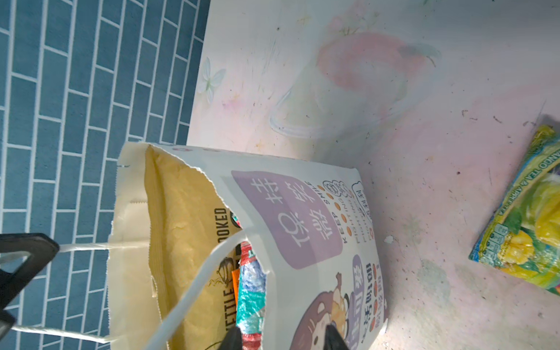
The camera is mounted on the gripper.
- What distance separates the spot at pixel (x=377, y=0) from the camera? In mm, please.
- Approximately 369 mm
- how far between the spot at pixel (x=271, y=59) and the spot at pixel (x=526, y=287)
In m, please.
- Approximately 0.482 m
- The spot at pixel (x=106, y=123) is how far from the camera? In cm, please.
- Approximately 59.4 cm
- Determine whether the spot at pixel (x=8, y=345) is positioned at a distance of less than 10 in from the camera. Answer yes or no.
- No
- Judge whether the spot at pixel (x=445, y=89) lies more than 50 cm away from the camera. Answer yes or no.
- No
